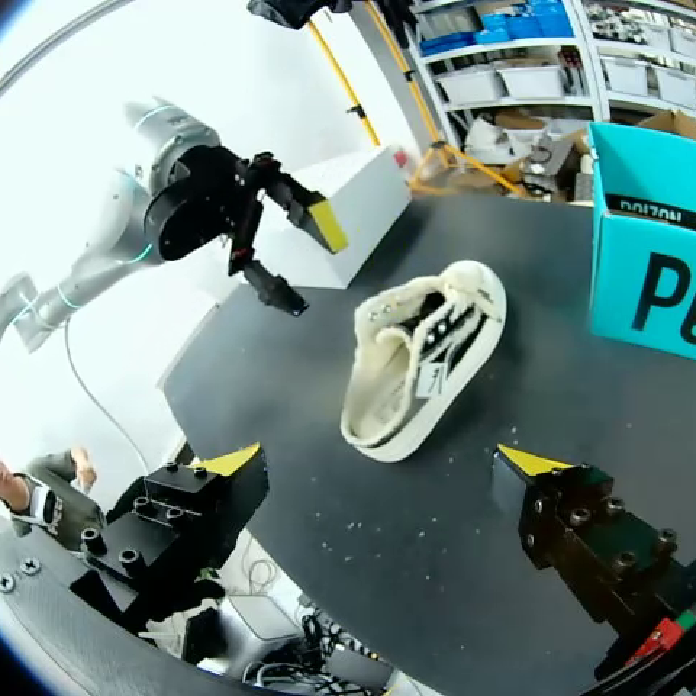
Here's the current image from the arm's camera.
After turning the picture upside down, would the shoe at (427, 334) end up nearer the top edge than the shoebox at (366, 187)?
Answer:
Yes
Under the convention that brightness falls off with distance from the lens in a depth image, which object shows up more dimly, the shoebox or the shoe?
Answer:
The shoebox
